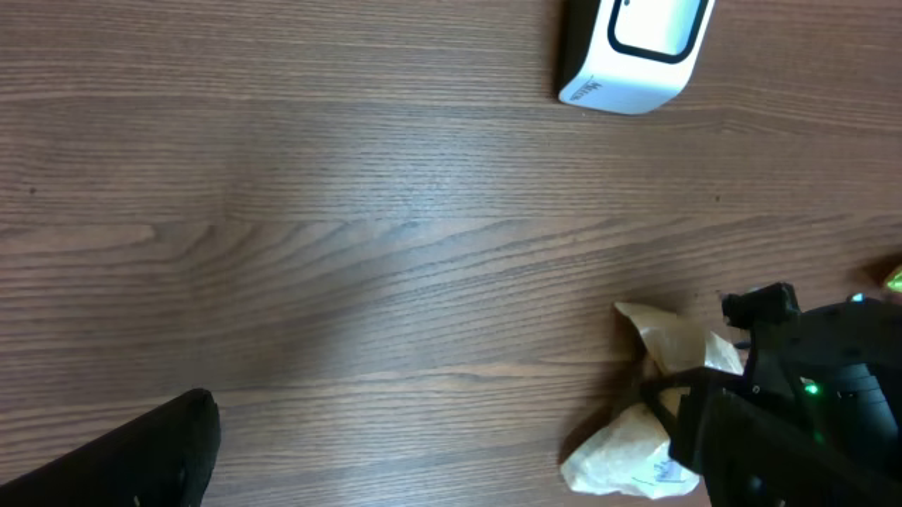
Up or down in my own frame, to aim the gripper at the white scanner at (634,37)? up
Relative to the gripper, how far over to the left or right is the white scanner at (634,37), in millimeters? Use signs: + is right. 130
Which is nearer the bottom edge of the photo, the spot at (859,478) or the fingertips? the spot at (859,478)
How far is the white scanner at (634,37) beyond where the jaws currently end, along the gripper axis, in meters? 0.290
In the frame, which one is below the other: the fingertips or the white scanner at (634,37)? the fingertips
